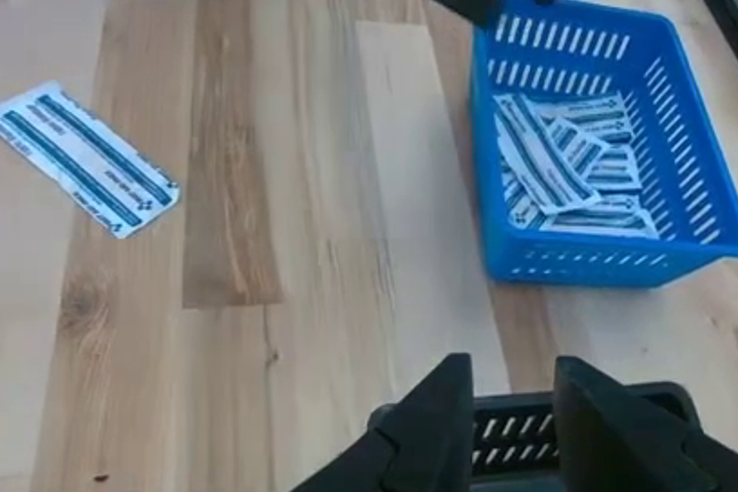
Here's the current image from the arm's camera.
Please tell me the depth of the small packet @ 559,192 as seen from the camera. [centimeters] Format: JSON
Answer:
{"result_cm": 30.3}
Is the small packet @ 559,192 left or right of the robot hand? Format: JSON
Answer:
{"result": "right"}
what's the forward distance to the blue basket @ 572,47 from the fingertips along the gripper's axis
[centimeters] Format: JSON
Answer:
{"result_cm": 25.1}
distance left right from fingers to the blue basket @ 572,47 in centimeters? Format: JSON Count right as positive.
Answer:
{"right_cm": 5.2}
